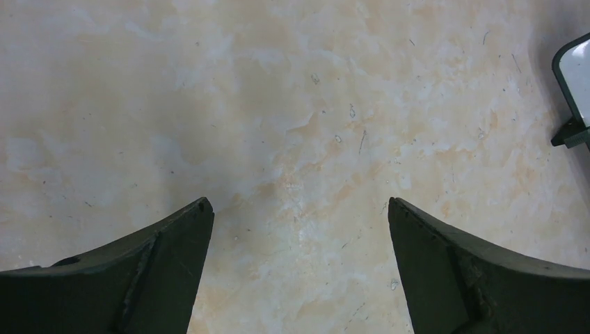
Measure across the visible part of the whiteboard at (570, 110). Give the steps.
Physical size ~ 11.4 cm
Edge pixels: (570, 42), (570, 147)
Size in pixels = 147 - 42 = 105 px
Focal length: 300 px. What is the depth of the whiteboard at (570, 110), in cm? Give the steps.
Distance = focal length * physical size / size in pixels = 300 * 11.4 / 105 = 32.6 cm
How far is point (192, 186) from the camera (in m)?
0.183
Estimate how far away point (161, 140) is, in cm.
17.6
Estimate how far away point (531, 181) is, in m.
0.333
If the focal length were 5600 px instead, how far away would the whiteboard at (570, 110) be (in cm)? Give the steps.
Distance = focal length * physical size / size in pixels = 5600 * 11.4 / 105 = 608.0 cm
